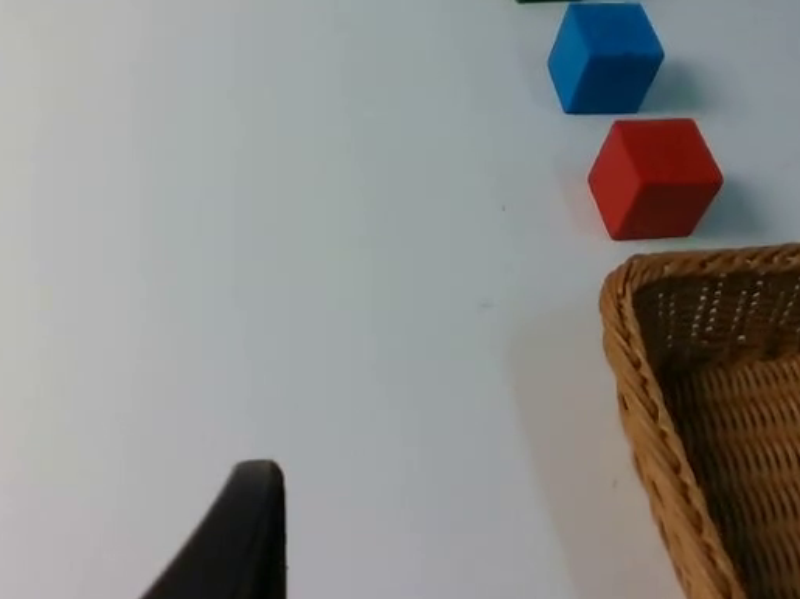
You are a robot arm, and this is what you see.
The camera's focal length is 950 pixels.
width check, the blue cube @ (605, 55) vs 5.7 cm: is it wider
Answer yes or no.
yes

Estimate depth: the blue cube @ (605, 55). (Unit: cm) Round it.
59 cm

